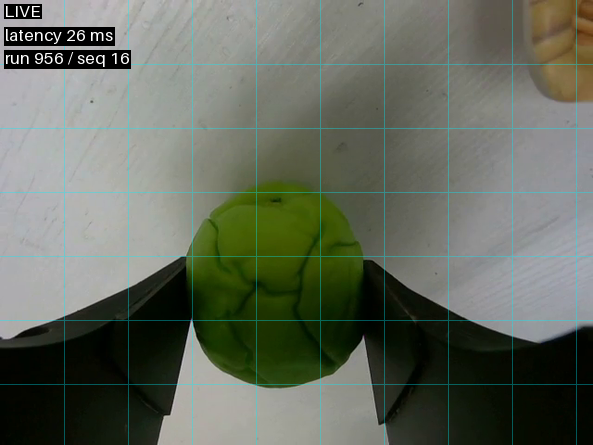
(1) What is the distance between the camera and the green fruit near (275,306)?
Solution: 0.111 meters from the camera.
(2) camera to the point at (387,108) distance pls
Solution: Depth: 0.136 meters.
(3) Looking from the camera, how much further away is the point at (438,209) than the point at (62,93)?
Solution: Close to 0.025 meters.
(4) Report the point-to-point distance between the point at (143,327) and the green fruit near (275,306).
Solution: Around 0.038 meters, point to point.
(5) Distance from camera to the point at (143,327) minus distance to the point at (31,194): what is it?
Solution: Something like -0.071 meters.
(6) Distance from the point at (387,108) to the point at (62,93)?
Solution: They're about 0.124 meters apart.
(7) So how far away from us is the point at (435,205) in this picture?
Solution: It's 0.161 meters away.
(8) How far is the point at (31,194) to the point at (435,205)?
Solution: It's about 0.184 meters.
